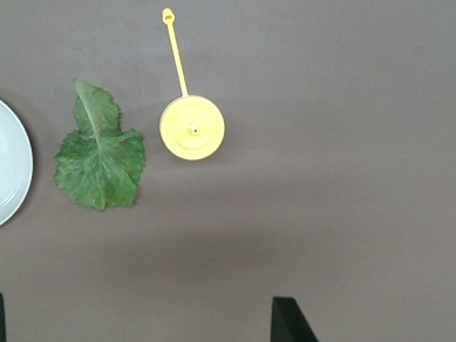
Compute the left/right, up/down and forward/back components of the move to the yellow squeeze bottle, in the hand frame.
Right: 3.4 cm, then up: 4.5 cm, then forward: 28.2 cm
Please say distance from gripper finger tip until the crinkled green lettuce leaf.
Approximately 43.1 cm
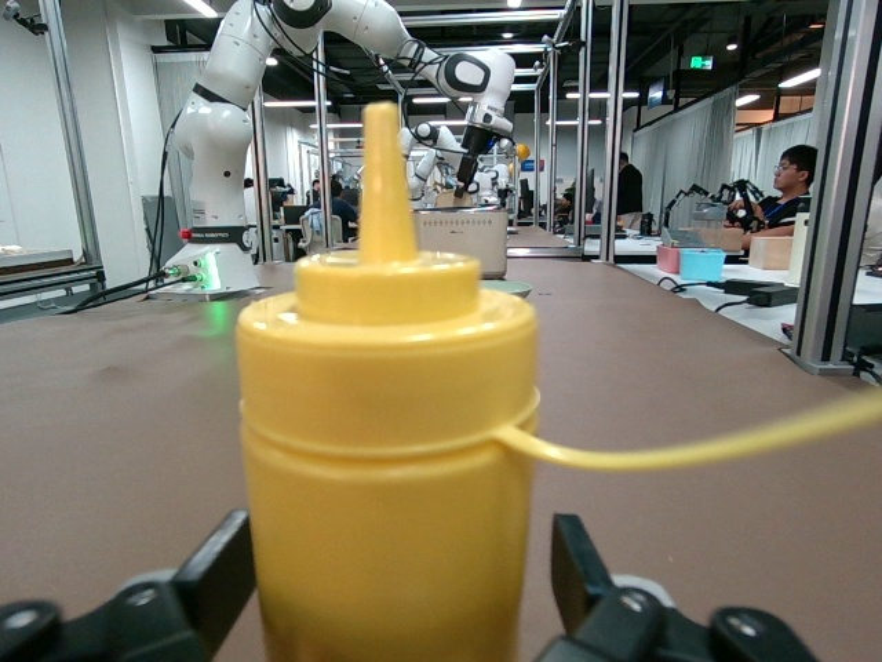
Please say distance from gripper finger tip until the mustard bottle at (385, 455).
Approximately 8.9 cm
